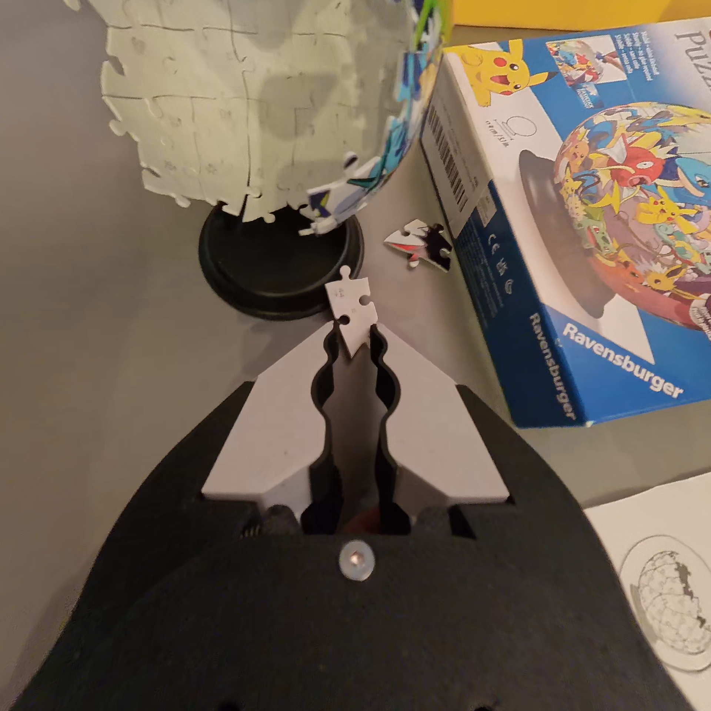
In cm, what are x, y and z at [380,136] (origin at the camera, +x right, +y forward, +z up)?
(1.2, 14.2, 10.4)

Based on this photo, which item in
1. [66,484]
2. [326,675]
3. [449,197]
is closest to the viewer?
[326,675]

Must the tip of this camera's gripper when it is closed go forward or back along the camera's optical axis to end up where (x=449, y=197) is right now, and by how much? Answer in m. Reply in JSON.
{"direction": "forward", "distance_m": 0.019}

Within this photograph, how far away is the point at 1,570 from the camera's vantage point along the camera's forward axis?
12.3 centimetres

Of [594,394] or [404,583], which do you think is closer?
[404,583]

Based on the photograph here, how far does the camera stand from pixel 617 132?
14.1cm

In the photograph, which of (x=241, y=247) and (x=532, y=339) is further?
(x=241, y=247)

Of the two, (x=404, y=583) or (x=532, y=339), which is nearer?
(x=404, y=583)

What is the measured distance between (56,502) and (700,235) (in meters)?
0.30

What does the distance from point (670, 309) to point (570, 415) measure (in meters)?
0.06

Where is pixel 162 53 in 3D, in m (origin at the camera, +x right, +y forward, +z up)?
(-0.085, 0.131, 0.133)

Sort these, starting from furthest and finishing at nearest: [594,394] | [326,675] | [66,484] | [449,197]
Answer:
[449,197]
[66,484]
[594,394]
[326,675]

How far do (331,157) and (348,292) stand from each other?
0.244 ft

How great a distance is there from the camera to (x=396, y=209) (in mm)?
182

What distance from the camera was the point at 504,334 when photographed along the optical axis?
0.14 m

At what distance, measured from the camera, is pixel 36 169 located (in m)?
0.17

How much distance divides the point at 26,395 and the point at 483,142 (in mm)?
243

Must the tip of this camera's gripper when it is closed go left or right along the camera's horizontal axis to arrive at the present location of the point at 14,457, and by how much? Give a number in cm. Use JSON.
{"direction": "left", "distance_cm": 15.3}

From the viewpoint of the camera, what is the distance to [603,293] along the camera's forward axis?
0.390 feet

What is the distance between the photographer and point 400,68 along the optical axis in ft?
0.26

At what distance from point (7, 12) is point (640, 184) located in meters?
0.40

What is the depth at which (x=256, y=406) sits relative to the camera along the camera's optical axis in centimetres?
8.5

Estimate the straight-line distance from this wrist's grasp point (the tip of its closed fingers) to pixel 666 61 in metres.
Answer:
0.21

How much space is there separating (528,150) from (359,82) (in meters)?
0.09

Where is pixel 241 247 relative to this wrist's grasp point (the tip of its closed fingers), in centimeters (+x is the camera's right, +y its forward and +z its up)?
(-6.0, 0.3, 4.1)

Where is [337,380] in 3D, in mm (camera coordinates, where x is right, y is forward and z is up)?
(-9, 153, -13)

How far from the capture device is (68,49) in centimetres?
19.6
